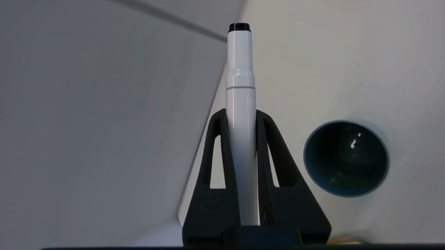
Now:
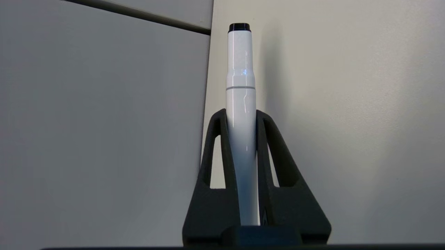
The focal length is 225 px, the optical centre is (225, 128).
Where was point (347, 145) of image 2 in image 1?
[277, 104]
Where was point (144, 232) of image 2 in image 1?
[179, 135]
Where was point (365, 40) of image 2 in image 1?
[289, 67]
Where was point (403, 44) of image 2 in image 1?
[299, 71]
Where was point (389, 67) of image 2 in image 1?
[294, 78]
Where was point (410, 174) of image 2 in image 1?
[293, 115]
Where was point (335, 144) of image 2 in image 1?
[273, 103]
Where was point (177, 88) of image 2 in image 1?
[210, 68]
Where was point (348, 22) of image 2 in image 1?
[286, 58]
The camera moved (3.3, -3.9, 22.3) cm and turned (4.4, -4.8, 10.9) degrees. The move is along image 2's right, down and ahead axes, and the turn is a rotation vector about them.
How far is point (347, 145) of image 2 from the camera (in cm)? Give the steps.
In image 1: (277, 104)
Lens distortion: small
Without the rotation = (277, 104) rotated by (-4.4, 4.8, -10.9) degrees = (293, 110)
Parallax in x = 293 − 347 = -54 px
Pixels from centre = 293 − 225 = 68 px
Depth = (focal length × move right − pixels from centre × move ahead) ÷ parallax = (225 × 3.3 − 68 × 22.3) ÷ (-54) = (742.5 − 1516.4) ÷ (-54) = -773.9 ÷ (-54) = 14.3 cm
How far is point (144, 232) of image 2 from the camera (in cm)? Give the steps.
In image 1: (179, 135)
Lens distortion: small
Without the rotation = (179, 135) rotated by (-4.4, 4.8, -10.9) degrees = (202, 159)
Parallax in y = 159 − 232 = -73 px
Pixels from centre = 159 − 128 = 31 px
Depth = (focal length × move down − pixels from centre × move ahead) ÷ parallax = (225 × (-3.9) − 31 × 22.3) ÷ (-73) = (-877.5 − 691.3) ÷ (-73) = -1568.8 ÷ (-73) = 21.5 cm
